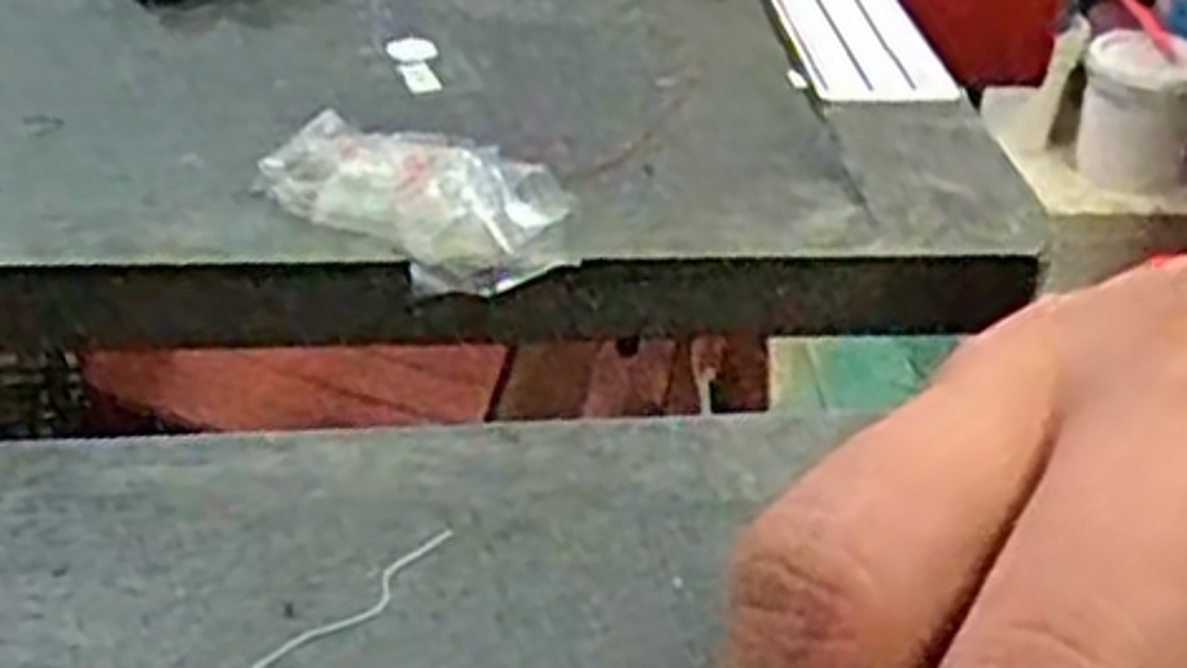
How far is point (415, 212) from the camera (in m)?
0.288
